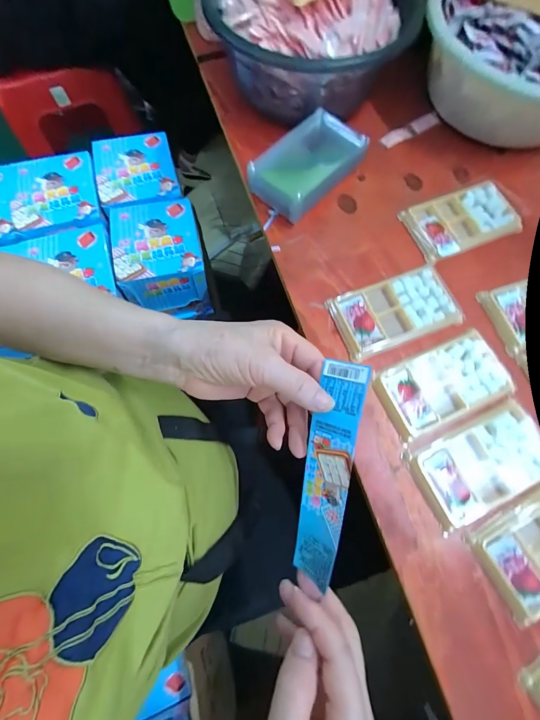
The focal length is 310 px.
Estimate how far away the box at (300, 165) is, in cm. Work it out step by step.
Edges: (263, 201), (345, 124)
Real size ≈ 14.5 cm
Size in the image = √((345 - 263)² + (201 - 124)²) = 112 px
Depth = focal length · real size / size in the image = 310 · 14.5 / 112 = 40.1 cm
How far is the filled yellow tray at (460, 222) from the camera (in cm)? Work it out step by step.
Edges: (412, 238), (510, 203)
Real size ≈ 13.2 cm
Size in the image = √((510 - 412)² + (238 - 203)²) = 104 px
Depth = focal length · real size / size in the image = 310 · 13.2 / 104 = 39.3 cm
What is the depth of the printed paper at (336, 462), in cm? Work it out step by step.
Edges: (347, 363), (307, 576)
Real size ≈ 16.2 cm
Size in the image = √((347 - 307)² + (576 - 363)²) = 217 px
Depth = focal length · real size / size in the image = 310 · 16.2 / 217 = 23.1 cm
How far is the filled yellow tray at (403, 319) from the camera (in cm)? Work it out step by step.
Edges: (339, 333), (449, 291)
Real size ≈ 13.4 cm
Size in the image = √((449 - 339)² + (333 - 291)²) = 118 px
Depth = focal length · real size / size in the image = 310 · 13.4 / 118 = 35.2 cm
